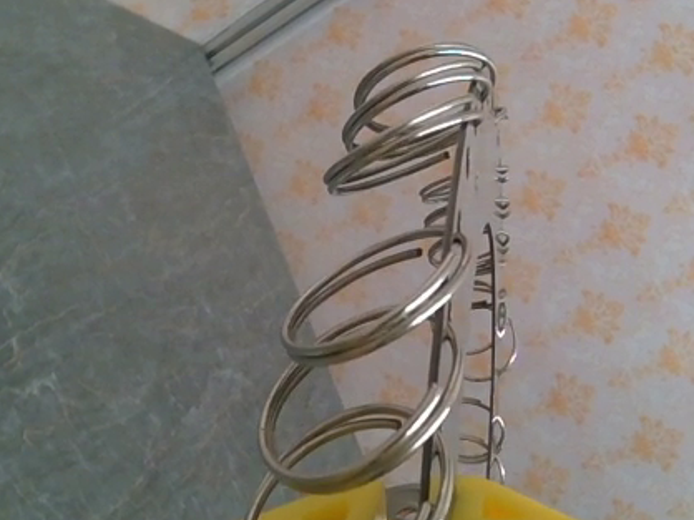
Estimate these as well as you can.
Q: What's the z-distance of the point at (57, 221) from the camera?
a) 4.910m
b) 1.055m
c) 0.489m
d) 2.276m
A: c) 0.489m
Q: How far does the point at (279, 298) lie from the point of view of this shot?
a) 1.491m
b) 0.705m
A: b) 0.705m
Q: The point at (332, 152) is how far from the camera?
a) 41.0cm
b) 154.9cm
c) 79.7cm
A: c) 79.7cm
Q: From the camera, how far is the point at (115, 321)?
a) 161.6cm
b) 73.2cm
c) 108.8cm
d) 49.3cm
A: d) 49.3cm
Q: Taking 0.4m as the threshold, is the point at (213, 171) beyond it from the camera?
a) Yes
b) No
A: a) Yes
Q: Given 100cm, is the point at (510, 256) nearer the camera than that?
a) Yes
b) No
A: a) Yes
